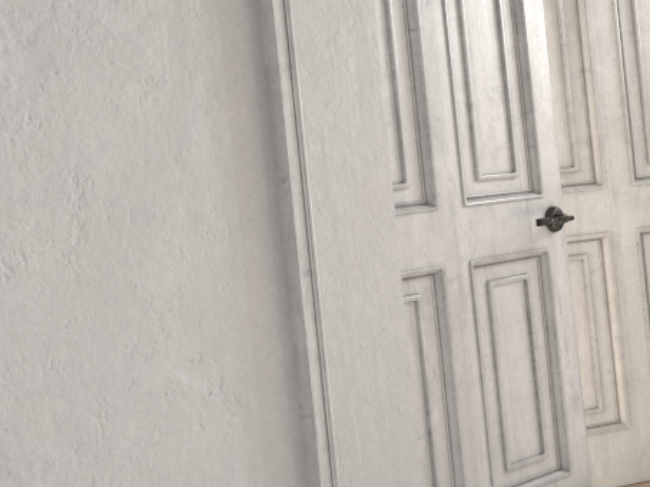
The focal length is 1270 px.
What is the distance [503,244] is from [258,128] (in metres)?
0.99

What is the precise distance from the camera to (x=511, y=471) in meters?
3.76

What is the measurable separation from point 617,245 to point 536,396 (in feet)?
2.94

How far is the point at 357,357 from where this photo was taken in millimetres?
3295

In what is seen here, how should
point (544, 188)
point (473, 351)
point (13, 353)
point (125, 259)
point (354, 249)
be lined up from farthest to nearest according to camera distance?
point (544, 188) → point (473, 351) → point (354, 249) → point (125, 259) → point (13, 353)

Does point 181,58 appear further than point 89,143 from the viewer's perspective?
Yes

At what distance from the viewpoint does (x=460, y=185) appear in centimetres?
363

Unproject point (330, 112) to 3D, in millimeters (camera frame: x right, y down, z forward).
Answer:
(13, -338, 3265)

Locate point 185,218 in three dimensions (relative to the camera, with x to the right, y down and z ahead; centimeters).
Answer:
(-32, -6, 294)

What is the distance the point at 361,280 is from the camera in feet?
10.9

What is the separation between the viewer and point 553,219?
3.79 meters

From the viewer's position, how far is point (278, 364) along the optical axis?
3111mm

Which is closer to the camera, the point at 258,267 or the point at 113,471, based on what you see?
the point at 113,471

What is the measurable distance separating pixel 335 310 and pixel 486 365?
2.17ft

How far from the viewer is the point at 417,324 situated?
3513 millimetres

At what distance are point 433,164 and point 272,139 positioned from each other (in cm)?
61

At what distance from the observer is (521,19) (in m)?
3.87

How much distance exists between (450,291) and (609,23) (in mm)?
1467

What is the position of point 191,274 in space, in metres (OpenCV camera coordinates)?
(-0.31, 0.07, 2.94)

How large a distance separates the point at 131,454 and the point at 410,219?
1.08 metres

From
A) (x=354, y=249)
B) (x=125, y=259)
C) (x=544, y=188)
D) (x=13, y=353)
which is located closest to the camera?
(x=13, y=353)

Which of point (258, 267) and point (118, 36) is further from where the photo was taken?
point (258, 267)

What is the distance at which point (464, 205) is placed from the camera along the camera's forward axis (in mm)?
3636
